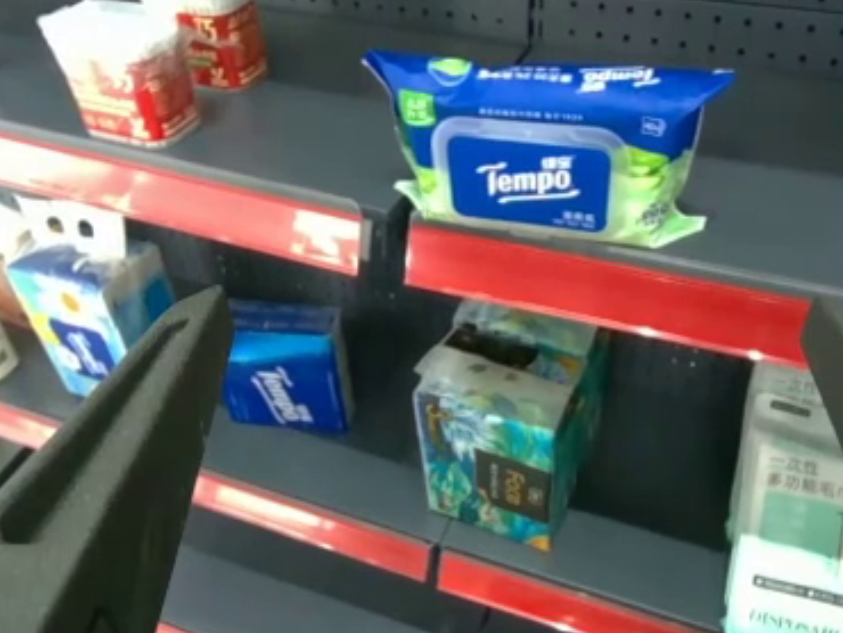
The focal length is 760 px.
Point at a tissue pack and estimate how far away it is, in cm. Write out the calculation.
Pixel: (94, 297)
Edge pixels: (38, 333), (162, 271)
Span in the image = √((162 - 38)² + (333 - 271)²) = 139 px
True span ≈ 14.7 cm
Depth = focal length · true span / span in the image = 760 · 14.7 / 139 = 80.4 cm
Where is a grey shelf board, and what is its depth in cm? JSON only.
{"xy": [292, 142], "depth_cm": 54.1}
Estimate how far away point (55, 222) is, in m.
0.78
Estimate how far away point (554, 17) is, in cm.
65.6
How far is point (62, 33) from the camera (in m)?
0.51
